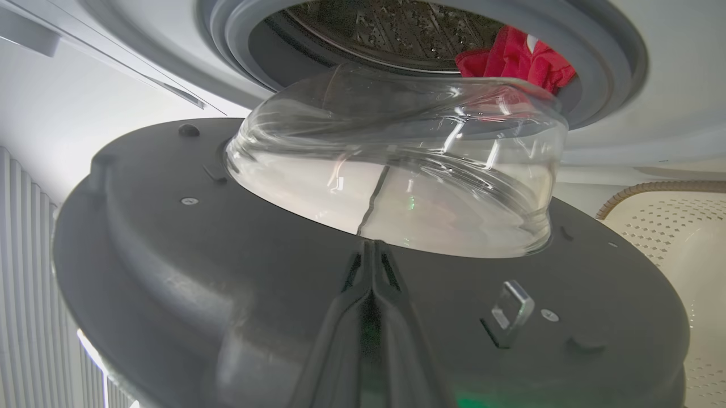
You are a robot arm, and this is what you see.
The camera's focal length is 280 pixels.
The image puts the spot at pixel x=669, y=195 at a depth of 46.9 cm.
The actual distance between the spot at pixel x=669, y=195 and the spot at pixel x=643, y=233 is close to 8.0 cm.
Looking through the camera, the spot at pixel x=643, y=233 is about 51.0 cm away.
